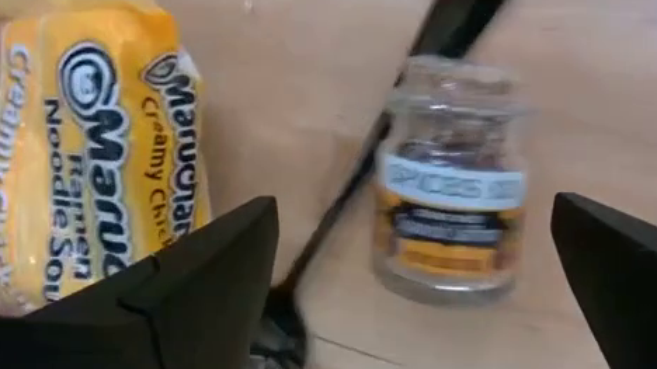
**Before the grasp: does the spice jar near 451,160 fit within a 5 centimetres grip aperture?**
Yes

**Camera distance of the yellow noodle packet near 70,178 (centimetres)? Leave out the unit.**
13.1

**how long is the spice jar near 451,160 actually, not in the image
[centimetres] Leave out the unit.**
6.1

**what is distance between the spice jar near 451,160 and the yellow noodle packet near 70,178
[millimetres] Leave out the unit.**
109

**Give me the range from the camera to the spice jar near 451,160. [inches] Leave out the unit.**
4.2

